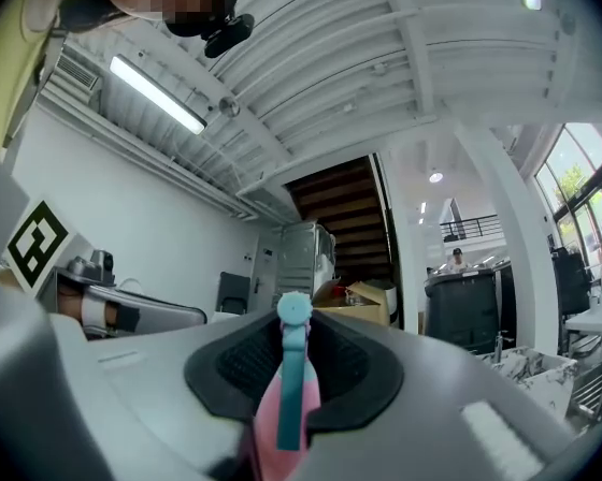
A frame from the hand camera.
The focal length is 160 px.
Q: Is the spot at (431, 282) at less than 0.8 m from the camera? Answer yes or no.
A: no
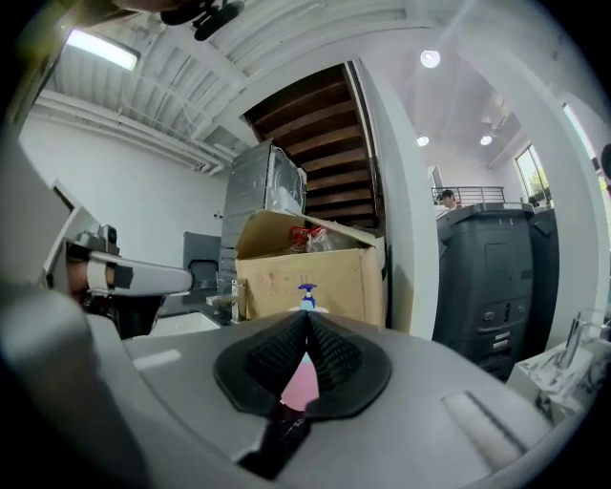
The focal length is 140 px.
Q: Is the spot at (279, 167) at less than 0.59 m from the camera? Answer yes or no.
A: no
